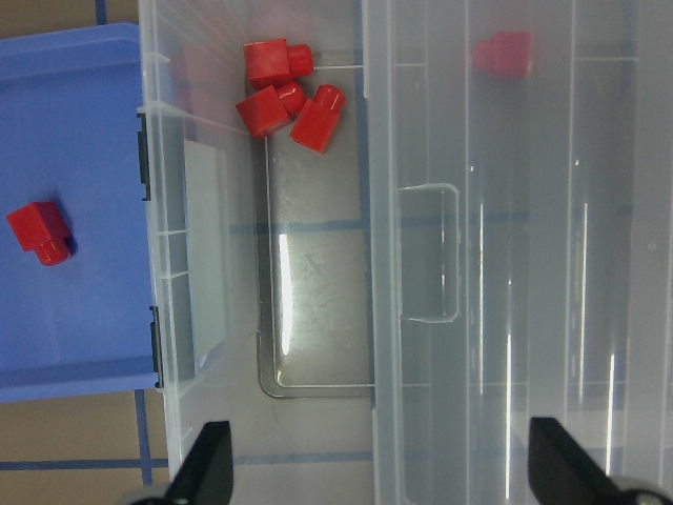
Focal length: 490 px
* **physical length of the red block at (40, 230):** 6 centimeters
